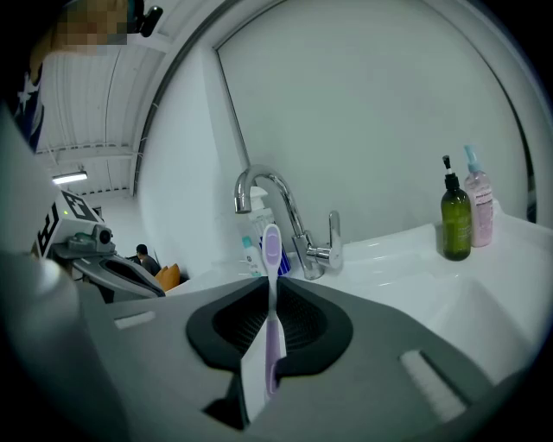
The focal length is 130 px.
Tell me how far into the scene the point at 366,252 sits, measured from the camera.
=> 25.7 cm
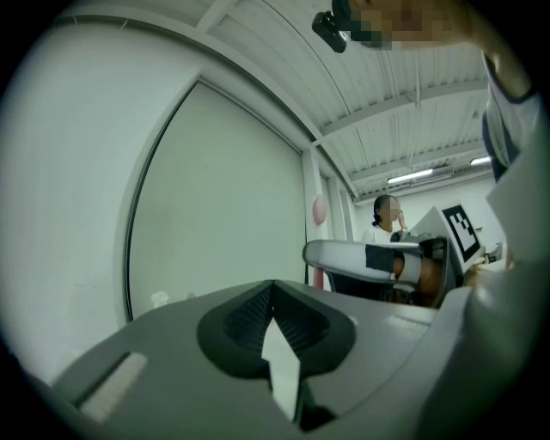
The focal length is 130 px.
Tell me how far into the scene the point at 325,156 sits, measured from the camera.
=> 212.6 cm
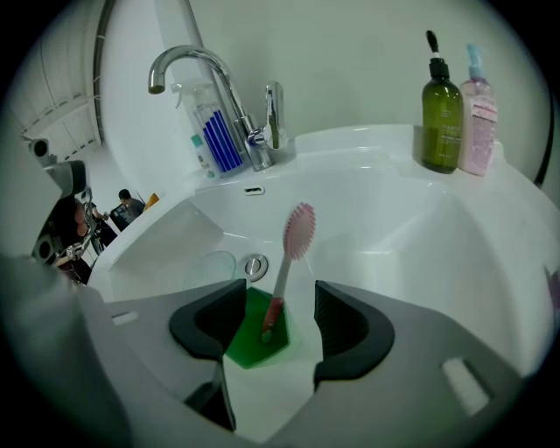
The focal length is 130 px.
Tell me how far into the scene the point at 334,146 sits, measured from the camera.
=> 22.0 cm
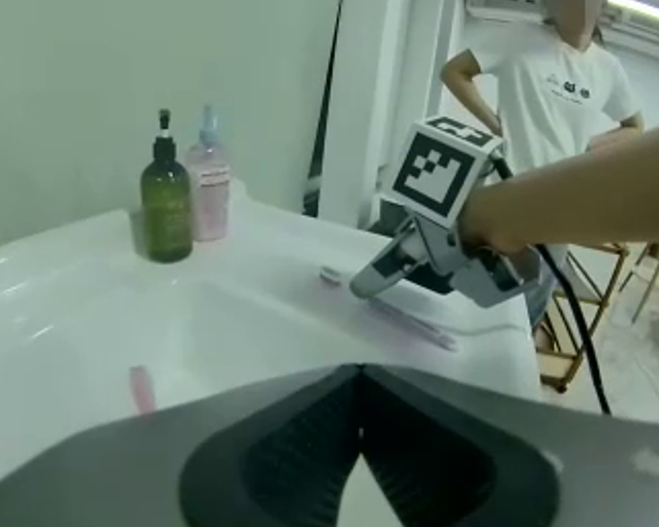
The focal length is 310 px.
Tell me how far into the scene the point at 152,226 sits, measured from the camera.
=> 36.0 cm
